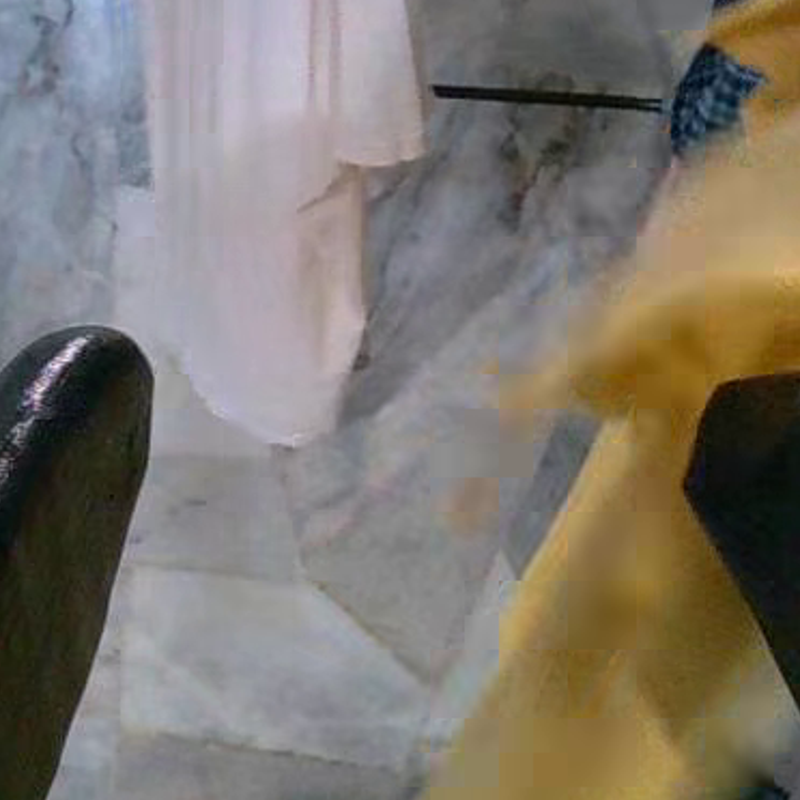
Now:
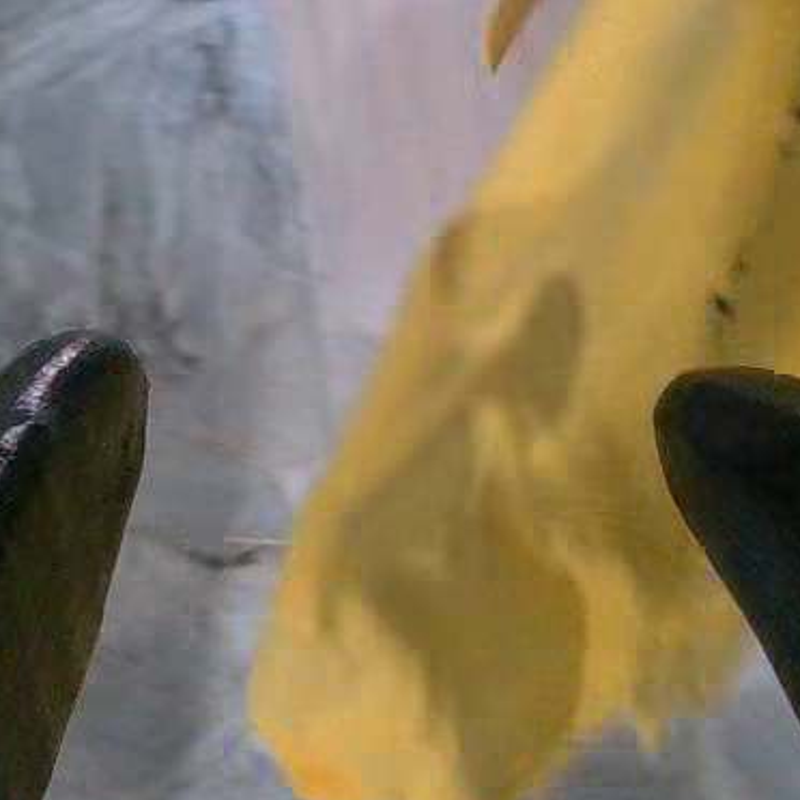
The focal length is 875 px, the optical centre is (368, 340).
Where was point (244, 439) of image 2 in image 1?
hidden
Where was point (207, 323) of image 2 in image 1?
out of view
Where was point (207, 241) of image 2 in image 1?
[7, 221]
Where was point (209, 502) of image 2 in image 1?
out of view
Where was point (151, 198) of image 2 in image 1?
out of view
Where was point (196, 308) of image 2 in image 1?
out of view
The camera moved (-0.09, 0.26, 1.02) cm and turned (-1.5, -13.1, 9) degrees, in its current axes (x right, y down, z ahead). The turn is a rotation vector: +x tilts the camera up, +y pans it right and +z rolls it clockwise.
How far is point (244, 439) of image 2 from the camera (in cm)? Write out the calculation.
In image 1: hidden, so can't triangulate
Estimated depth ≈ 101.1 cm
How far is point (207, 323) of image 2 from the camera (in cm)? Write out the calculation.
In image 1: out of view, so can't triangulate
Estimated depth ≈ 111.1 cm
